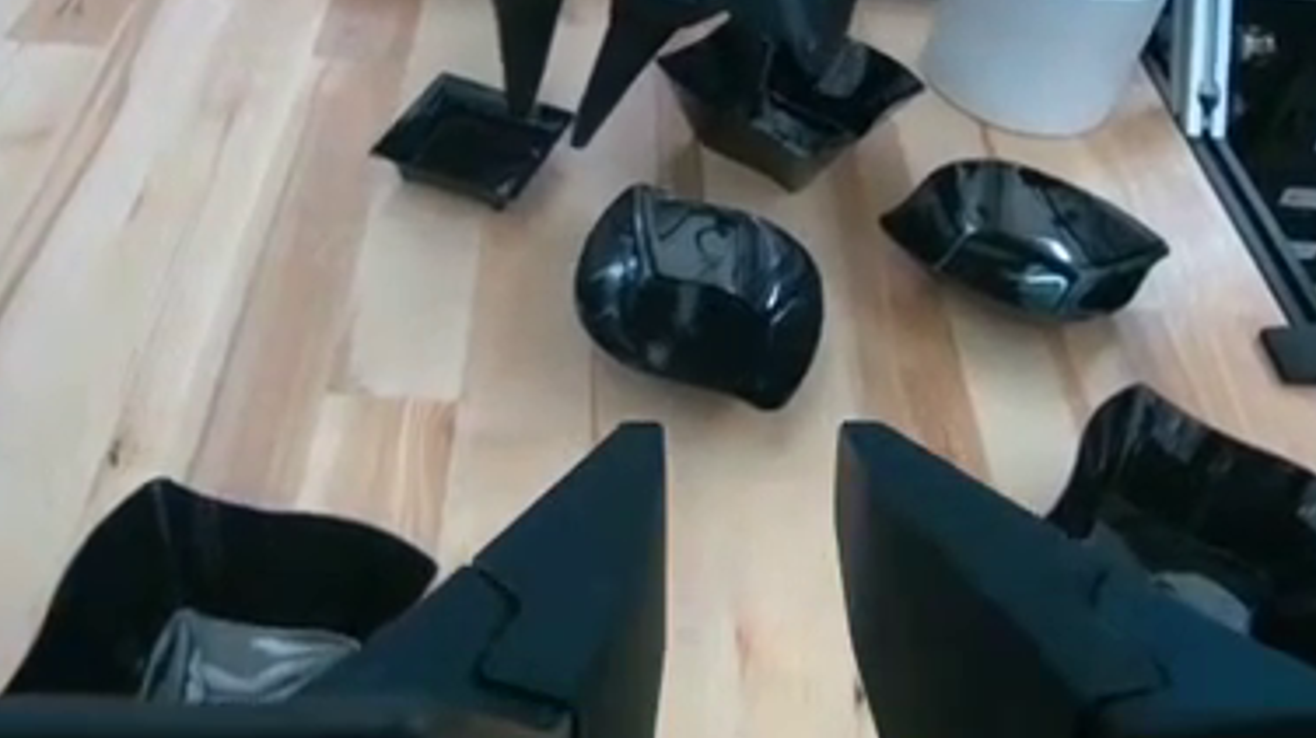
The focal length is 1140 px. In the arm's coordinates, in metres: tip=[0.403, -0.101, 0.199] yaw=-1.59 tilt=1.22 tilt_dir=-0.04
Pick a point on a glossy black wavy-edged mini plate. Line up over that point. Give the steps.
Glossy black wavy-edged mini plate: at (1009, 232)
Where the gripper would land: below the image
Gap right in the image ≈ 0.135 m
Gap up in the image ≈ 0.275 m
Image right, in the arm's axes = (cos(yaw), sin(yaw)) = (cos(-1.59), sin(-1.59)) = (-0.019, -1.000)
Image up, in the arm's axes = (-sin(yaw), cos(yaw)) = (1.000, -0.019)
Move = gap right × image right + gap up × image up = 0.135 × (-0.019, -1.000) + 0.275 × (1.000, -0.019) = (0.272, -0.140) m
Target = tip + move = (0.403, -0.101) + (0.272, -0.140) = (0.675, -0.241) m
Distance to move = √(0.272² + (-0.140)²) = 0.306 m
Already lined up (within 0.02 m)? 0.306 ≥ 0.02, so no
